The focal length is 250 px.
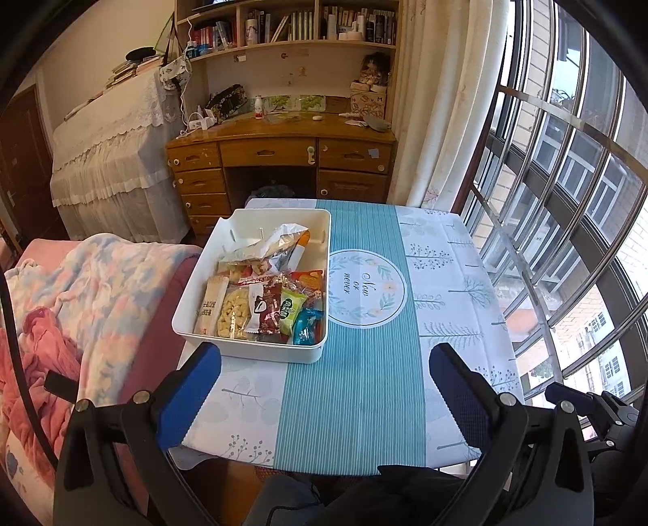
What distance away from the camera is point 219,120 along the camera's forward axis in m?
1.170

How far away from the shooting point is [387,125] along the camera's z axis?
103.5 cm

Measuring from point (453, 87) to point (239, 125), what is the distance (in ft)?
3.558

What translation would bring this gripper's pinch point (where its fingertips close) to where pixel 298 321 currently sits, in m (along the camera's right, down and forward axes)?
(-0.036, 0.036, 0.243)

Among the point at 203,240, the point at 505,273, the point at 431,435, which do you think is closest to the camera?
the point at 431,435

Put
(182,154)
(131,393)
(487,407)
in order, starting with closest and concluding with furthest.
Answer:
(487,407) < (131,393) < (182,154)

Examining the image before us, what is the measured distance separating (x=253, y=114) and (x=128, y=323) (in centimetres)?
133.4

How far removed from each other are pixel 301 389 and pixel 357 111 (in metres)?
1.392

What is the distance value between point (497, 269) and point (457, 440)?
1.657 ft

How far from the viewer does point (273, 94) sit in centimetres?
124.2

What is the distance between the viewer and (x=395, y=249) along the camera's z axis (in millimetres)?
572

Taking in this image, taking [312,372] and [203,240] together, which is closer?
[312,372]

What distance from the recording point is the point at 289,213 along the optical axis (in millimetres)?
529

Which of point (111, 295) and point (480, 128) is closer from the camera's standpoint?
point (480, 128)

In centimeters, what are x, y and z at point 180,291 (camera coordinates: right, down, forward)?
(-44.4, 5.3, 68.9)

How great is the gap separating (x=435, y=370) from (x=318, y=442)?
29.1cm

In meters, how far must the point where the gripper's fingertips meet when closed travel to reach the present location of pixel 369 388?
0.284

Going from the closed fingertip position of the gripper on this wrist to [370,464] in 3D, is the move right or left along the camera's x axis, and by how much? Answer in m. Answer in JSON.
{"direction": "right", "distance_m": 0.070}

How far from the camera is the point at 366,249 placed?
0.570m

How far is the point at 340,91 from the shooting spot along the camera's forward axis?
3.932 feet

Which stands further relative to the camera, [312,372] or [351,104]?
[351,104]

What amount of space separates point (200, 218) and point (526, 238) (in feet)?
5.199

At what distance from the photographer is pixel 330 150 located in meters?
1.021

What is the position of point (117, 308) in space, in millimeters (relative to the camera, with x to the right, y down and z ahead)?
(-613, 100, 555)

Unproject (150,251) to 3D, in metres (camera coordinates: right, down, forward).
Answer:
(-0.582, -0.080, 0.699)

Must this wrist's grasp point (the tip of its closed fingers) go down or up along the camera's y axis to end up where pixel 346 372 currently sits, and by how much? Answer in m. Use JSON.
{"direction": "down", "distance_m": 0.124}

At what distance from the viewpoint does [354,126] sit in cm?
105.2
